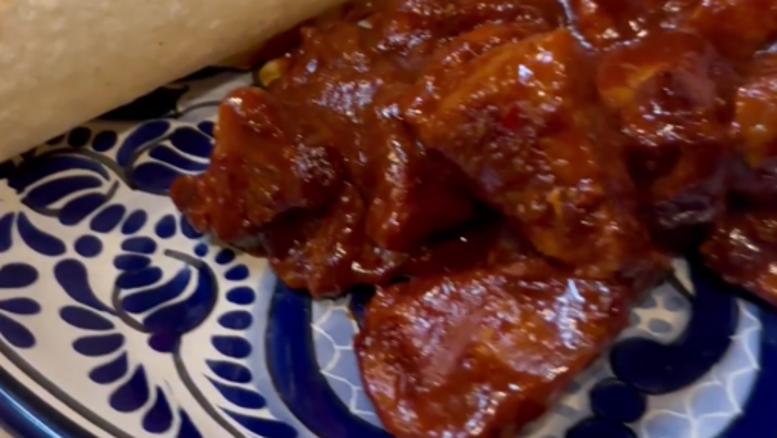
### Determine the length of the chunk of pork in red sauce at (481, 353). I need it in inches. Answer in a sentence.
It comes to about 2.0 in.

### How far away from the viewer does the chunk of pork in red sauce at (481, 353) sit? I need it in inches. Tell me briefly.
12.1 in from the camera.

